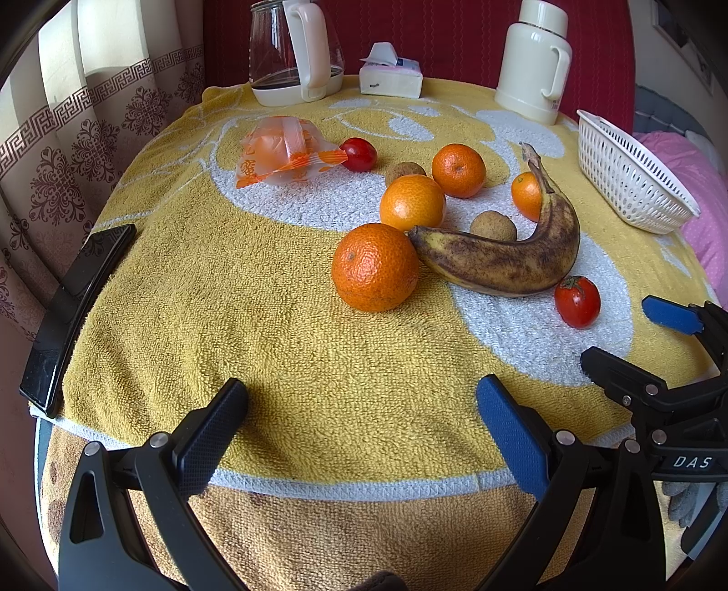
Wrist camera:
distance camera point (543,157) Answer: Approximately 23.4 cm.
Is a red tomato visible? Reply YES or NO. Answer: YES.
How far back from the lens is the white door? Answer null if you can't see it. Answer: null
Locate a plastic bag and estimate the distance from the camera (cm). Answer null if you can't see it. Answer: (285,152), 15.7 cm
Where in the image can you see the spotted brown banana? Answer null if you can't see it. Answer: (501,259)
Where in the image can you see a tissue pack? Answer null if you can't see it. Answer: (391,73)
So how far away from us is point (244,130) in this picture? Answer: Approximately 24.7 cm.
